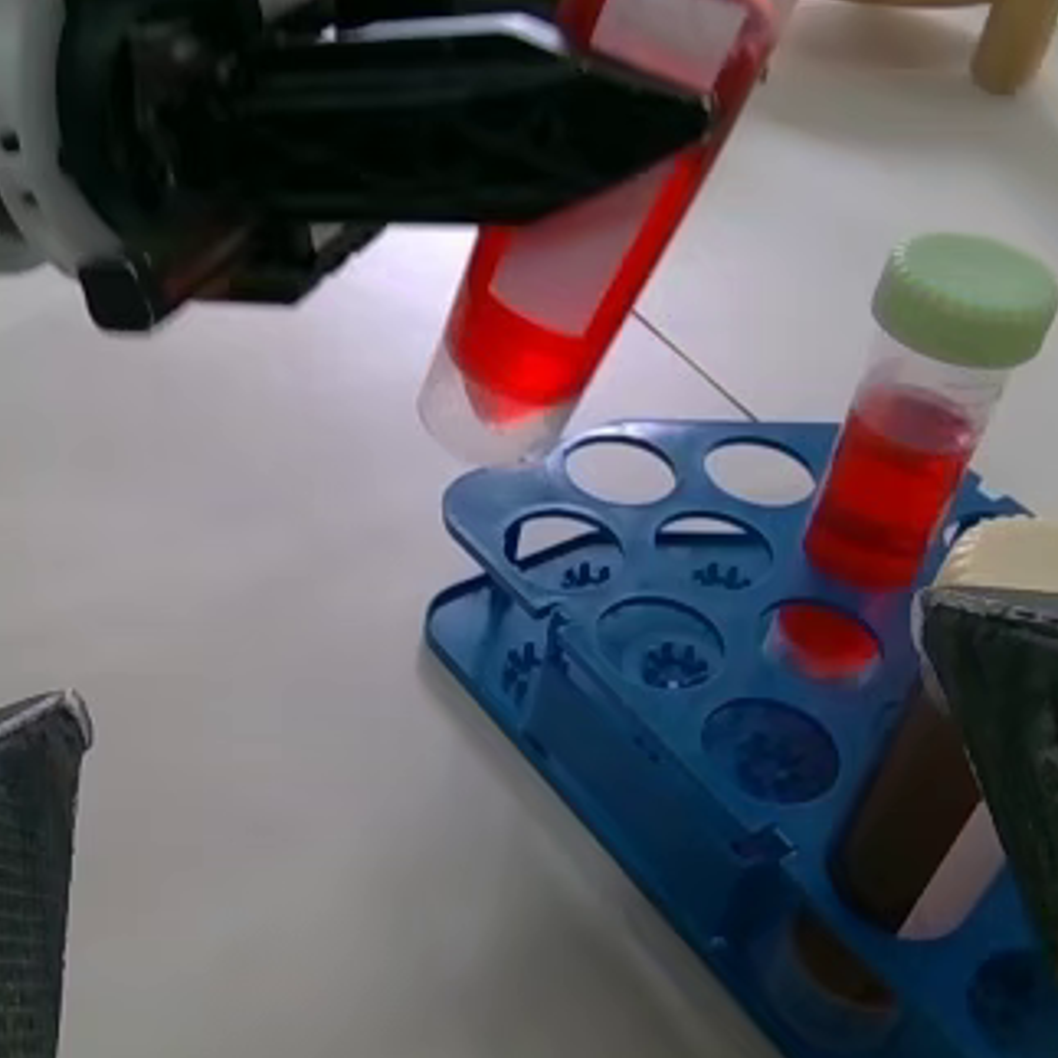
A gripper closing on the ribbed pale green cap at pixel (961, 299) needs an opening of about 3cm.
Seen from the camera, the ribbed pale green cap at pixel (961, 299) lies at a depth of 24cm.
